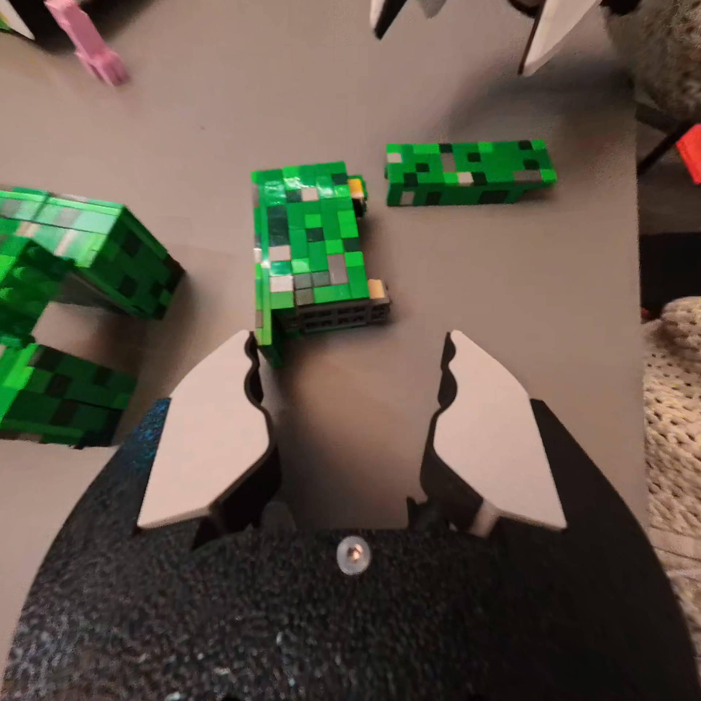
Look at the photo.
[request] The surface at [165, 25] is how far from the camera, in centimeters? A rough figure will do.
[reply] 25 cm
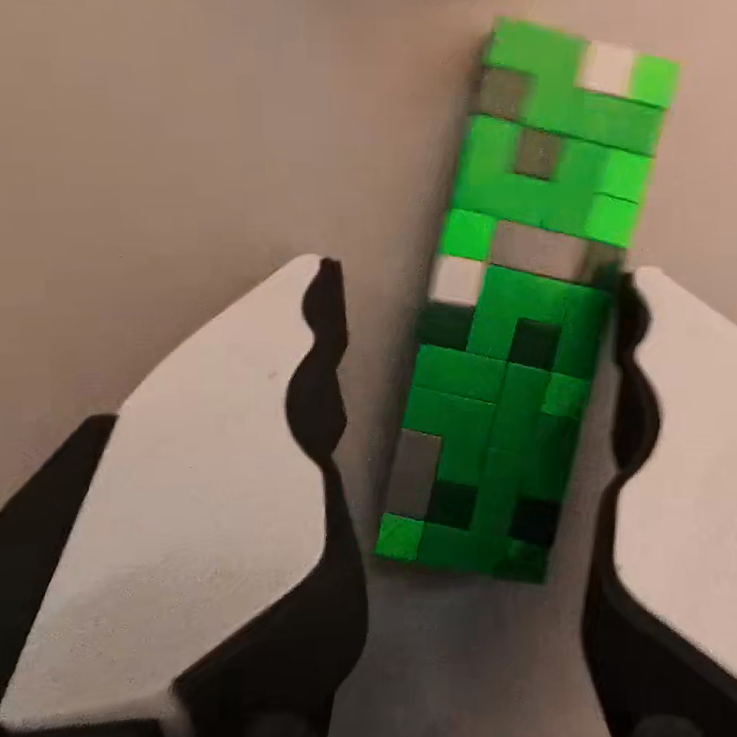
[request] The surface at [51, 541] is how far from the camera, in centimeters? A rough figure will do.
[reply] 8 cm
